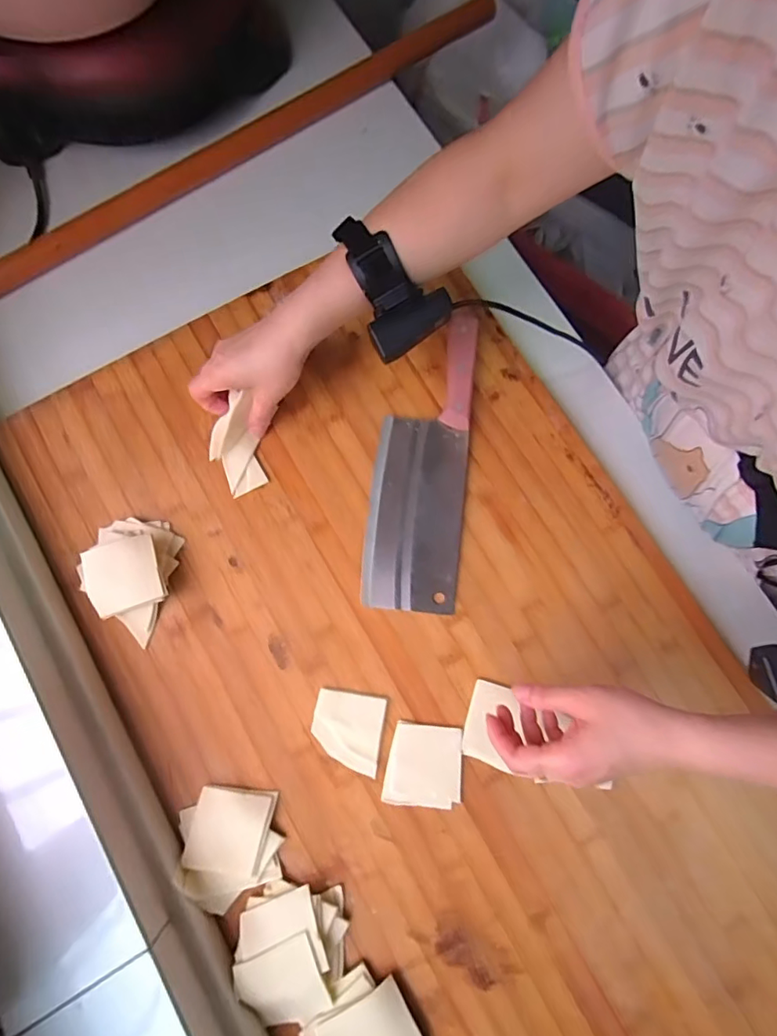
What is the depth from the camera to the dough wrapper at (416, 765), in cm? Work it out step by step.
Opposite edges: (421, 724), (421, 808)
Physical size across the line of sight ≈ 7.0 cm
Apparent size = 808 - 724 = 84 px
Focal length ≈ 500 px
Distance = focal length · physical size / apparent size = 500 · 7.0 / 84 = 41.7 cm
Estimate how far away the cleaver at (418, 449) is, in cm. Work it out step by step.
Opposite edges: (459, 309), (430, 614)
Physical size across the line of sight ≈ 29.0 cm
Apparent size = √((459 - 430)² + (614 - 309)²) = 306 px
Distance = focal length · physical size / apparent size = 500 · 29.0 / 306 = 47.4 cm
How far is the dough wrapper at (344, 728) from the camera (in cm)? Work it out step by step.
Opposite edges: (367, 694), (354, 772)
Physical size across the line of sight ≈ 6.7 cm
Apparent size = √((367 - 354)² + (772 - 694)²) = 79 px
Distance = focal length · physical size / apparent size = 500 · 6.7 / 79 = 42.4 cm
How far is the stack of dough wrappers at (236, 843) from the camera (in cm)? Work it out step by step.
Opposite edges: (220, 786), (220, 916)
Physical size across the line of sight ≈ 10.5 cm
Apparent size = 916 - 786 = 130 px
Distance = focal length · physical size / apparent size = 500 · 10.5 / 130 = 40.4 cm
